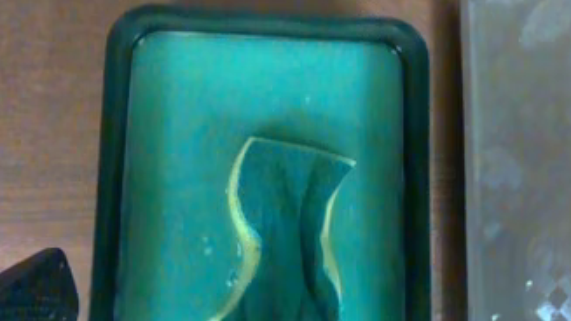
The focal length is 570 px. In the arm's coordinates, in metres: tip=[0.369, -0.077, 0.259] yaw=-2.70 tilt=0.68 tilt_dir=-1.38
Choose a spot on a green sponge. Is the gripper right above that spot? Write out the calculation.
Green sponge: pixel (278, 232)
Going straight down, the gripper lands at: (275, 216)
Offset right in the picture ≈ 0.002 m
Offset up in the picture ≈ -0.008 m
Picture right, in the arm's axes = (cos(yaw), sin(yaw)) = (cos(-2.70), sin(-2.70)) = (-0.904, -0.427)
Picture up, in the arm's axes = (-sin(yaw), cos(yaw)) = (0.427, -0.904)
Move = offset right × picture right + offset up × picture up = 0.002 × (-0.904, -0.427) + (-0.008) × (0.427, -0.904) = (-0.005, 0.006) m
Goal = tip + move = (0.369, -0.077) + (-0.005, 0.006) = (0.364, -0.071) m
Distance to move = √((-0.005)² + 0.006²) = 0.008 m
Lined up (within 0.02 m)? 0.008 < 0.02, so yes
